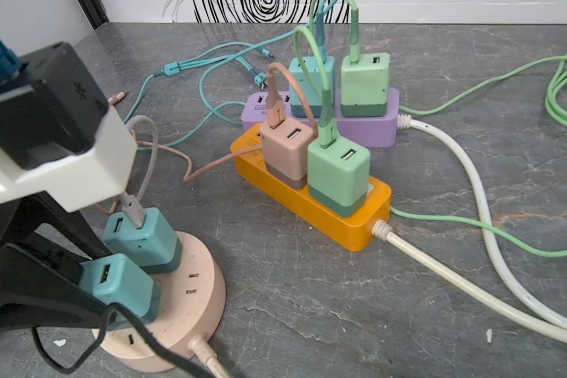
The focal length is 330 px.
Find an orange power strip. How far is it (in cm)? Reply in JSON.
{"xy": [350, 231], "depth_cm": 25.0}
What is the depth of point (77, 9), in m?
0.737
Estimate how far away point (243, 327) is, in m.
0.250
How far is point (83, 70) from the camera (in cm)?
11.9
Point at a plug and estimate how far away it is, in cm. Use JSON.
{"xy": [363, 77], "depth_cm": 28.5}
